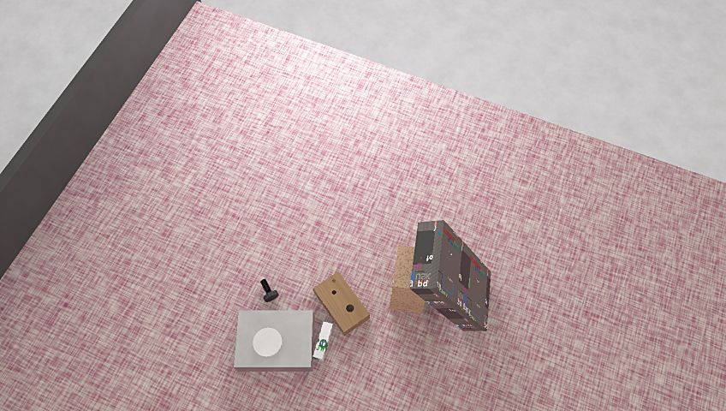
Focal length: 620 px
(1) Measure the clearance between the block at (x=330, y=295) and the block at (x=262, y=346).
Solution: approx. 2.0 cm
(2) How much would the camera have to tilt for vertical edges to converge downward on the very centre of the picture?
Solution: approx. 25 deg
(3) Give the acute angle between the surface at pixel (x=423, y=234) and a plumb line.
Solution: approx. 61 deg
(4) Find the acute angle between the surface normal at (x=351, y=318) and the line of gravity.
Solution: approx. 0 deg
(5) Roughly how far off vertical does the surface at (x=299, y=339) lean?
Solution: approx. 90 deg
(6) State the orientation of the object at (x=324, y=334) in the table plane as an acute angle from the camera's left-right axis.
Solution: approx. 74 deg
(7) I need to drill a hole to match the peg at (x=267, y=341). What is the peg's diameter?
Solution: approx. 4.2 cm
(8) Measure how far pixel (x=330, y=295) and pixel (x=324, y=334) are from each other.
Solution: approx. 6.0 cm
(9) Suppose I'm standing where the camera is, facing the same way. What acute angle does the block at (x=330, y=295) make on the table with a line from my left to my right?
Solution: approx. 55 deg
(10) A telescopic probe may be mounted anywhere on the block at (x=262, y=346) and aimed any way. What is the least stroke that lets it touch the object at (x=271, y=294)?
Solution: approx. 1.9 cm
